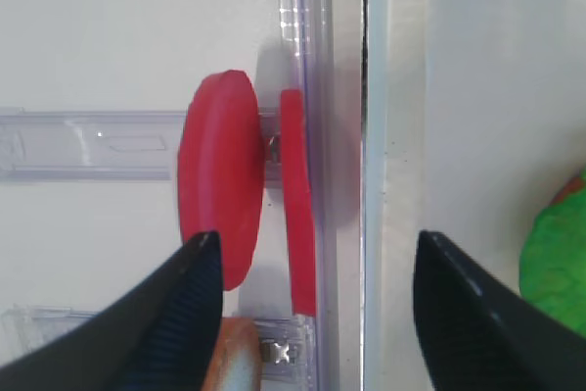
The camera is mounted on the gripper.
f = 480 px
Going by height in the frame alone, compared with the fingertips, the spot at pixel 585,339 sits lower.
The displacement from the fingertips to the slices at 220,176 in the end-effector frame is 3 cm to the left, 0 cm up and 4 cm forward.
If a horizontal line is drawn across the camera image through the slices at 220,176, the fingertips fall below it.
